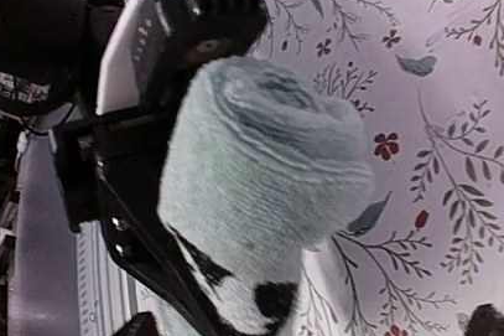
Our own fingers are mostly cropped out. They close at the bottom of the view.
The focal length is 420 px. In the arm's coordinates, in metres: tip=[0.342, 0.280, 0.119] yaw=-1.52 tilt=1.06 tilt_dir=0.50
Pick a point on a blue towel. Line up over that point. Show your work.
Blue towel: at (269, 174)
Where the gripper would land: (462, 315)
Error right in the image ≈ -0.005 m
Error up in the image ≈ 0.040 m
Image right, in the arm's axes = (cos(yaw), sin(yaw)) = (cos(-1.52), sin(-1.52)) = (0.051, -0.999)
Image up, in the arm's axes = (-sin(yaw), cos(yaw)) = (0.999, 0.051)
Move = error right * image right + error up * image up = -0.005 * (0.051, -0.999) + 0.040 * (0.999, 0.051) = (0.040, 0.007) m
Target = tip + move = (0.342, 0.280) + (0.040, 0.007) = (0.382, 0.287) m
Length of the move = sqrt(0.040^2 + 0.007^2) = 0.041 m
Lined up before moving (within 0.02 m)? 0.041 >= 0.02, so no
